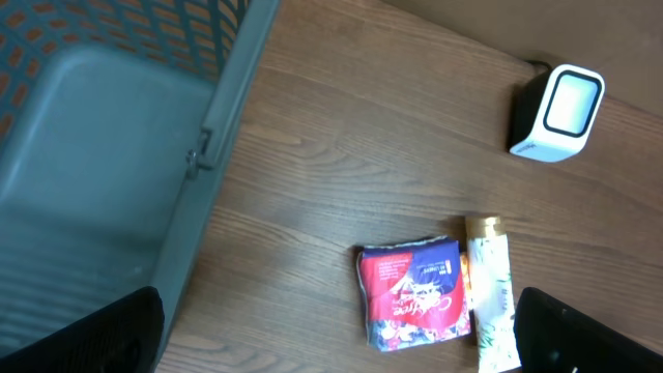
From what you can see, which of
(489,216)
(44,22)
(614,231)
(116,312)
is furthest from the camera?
(614,231)

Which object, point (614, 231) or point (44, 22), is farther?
point (614, 231)

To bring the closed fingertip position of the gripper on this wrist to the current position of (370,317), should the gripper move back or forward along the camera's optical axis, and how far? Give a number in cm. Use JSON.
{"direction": "forward", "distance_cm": 32.0}

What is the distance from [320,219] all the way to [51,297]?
1.093 ft

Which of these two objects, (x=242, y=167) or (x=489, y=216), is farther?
(x=489, y=216)

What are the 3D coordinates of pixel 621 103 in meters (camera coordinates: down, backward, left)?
(-0.148, -0.582, -0.503)

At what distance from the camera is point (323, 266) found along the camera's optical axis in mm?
457

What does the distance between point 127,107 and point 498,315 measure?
0.548 metres

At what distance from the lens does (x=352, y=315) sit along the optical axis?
0.456 meters

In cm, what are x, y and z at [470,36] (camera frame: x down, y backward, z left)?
(-24.6, -54.5, -22.3)

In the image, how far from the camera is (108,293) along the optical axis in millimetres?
402

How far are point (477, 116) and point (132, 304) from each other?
0.545m

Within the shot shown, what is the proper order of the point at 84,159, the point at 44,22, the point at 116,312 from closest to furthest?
the point at 116,312 → the point at 44,22 → the point at 84,159

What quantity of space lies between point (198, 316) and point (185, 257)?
24.4cm

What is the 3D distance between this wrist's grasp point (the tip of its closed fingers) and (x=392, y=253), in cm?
34.4

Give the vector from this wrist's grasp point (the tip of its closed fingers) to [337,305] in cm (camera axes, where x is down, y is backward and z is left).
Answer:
(12.5, -35.9, -0.5)

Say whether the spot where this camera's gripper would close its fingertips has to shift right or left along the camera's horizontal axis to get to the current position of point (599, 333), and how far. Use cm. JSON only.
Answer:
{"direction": "right", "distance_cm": 5.4}

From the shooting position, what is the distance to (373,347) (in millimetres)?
456

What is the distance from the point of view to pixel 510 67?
0.551 m

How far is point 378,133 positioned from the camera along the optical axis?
497mm

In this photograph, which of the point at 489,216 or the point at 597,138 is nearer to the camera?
the point at 489,216

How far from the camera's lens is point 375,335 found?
1.342ft

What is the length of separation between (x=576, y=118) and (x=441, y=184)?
0.208 meters

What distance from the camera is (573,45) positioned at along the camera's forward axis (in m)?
0.503

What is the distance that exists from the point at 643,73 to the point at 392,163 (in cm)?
42.1

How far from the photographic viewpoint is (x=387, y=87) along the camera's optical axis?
509 millimetres

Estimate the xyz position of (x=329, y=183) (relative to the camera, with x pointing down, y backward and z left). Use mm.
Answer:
(-5, -474, 6)
